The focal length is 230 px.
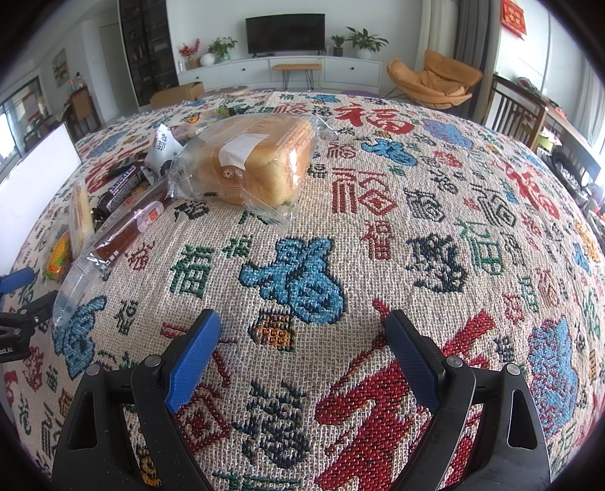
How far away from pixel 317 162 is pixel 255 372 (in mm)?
176

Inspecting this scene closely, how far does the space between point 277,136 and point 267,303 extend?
0.103m

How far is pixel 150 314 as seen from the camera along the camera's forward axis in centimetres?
11.4

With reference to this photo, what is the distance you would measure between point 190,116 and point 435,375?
43.5 centimetres

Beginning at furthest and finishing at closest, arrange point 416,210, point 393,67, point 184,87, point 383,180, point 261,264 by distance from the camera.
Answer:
point 184,87, point 393,67, point 383,180, point 416,210, point 261,264

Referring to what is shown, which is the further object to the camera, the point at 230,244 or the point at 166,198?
the point at 166,198

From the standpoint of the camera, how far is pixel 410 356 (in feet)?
0.253

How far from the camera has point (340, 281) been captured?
0.127 metres

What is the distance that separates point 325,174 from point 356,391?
161 mm

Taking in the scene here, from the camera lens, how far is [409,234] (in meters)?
0.147

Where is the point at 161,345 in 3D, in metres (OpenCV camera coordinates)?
(-0.075, 0.051, 0.103)

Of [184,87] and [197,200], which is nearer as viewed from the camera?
[197,200]

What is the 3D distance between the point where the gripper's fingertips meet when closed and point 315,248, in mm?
41

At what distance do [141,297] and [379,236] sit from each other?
0.158m

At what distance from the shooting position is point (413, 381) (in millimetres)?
72

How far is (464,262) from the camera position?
132 mm

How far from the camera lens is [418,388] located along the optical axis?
0.218 ft

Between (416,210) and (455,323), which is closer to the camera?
(455,323)

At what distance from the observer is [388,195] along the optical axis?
17.2cm

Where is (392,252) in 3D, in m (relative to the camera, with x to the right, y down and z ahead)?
(0.058, 0.001, 0.139)

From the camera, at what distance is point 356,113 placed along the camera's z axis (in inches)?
11.39

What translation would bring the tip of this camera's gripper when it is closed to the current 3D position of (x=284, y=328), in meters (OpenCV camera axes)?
(-0.009, 0.002, -0.018)

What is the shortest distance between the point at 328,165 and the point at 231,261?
0.397 ft

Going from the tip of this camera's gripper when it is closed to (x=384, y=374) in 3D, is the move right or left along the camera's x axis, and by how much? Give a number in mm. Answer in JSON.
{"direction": "right", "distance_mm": 39}

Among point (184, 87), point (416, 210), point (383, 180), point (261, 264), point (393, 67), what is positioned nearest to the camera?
point (261, 264)

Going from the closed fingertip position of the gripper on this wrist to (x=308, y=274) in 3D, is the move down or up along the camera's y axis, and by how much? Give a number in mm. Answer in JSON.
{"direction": "up", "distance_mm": 23}

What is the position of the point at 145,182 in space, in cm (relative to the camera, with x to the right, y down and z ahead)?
(-16.2, -7.1, 19.8)
